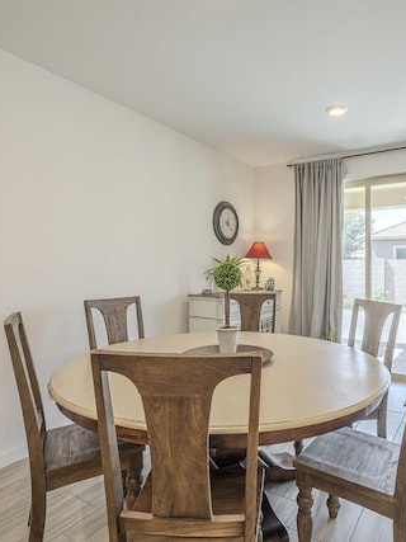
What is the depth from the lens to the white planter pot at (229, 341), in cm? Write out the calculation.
Edge pixels: (227, 326), (227, 353)
Physical size across the view ≈ 12.6 cm
Apparent size = 353 - 326 = 27 px
Focal length ≈ 360 px
Distance from the camera = focal length · physical size / apparent size = 360 · 12.6 / 27 = 168.0 cm
